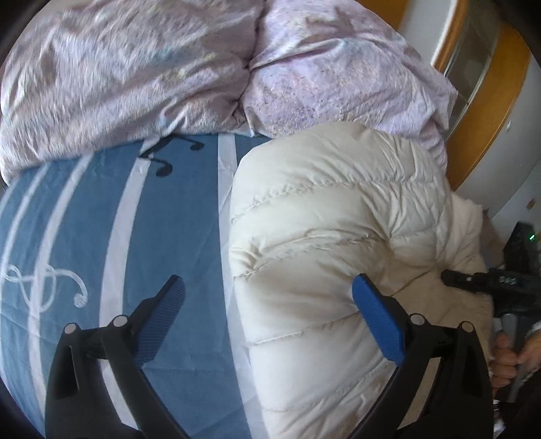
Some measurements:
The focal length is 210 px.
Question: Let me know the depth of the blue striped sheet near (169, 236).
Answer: 208 mm

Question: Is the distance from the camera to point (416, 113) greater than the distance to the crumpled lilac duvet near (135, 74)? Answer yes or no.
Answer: yes

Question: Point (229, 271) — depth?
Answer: 200 mm

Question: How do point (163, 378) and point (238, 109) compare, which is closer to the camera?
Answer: point (163, 378)

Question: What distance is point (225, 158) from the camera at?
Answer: 298 mm

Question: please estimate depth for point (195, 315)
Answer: 167 mm

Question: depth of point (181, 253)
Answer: 201 mm

